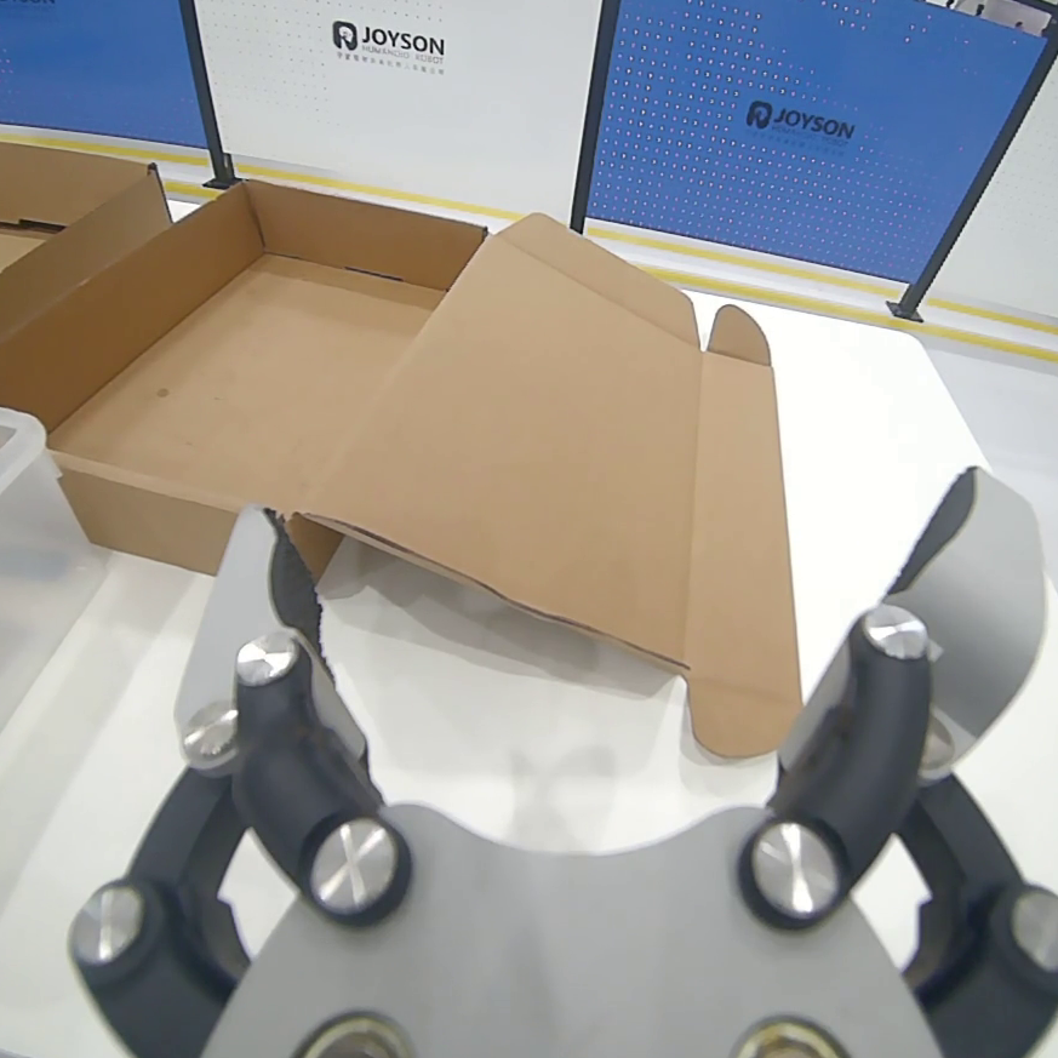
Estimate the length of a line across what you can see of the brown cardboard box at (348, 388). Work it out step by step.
Physical size ≈ 48.1 cm
Edge pixels: (67, 293), (785, 537)
Size in pixels = √((785 − 67)² + (537 − 293)²) = 758 px
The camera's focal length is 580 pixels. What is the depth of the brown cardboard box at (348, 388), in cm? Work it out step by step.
Depth = focal length × physical size / size in pixels = 580 × 48.1 / 758 = 36.8 cm
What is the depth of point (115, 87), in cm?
214.8
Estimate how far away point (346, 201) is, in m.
0.47
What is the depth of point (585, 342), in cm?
43.3
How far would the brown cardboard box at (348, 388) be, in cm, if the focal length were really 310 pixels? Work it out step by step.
Depth = focal length × physical size / size in pixels = 310 × 48.1 / 758 = 19.7 cm
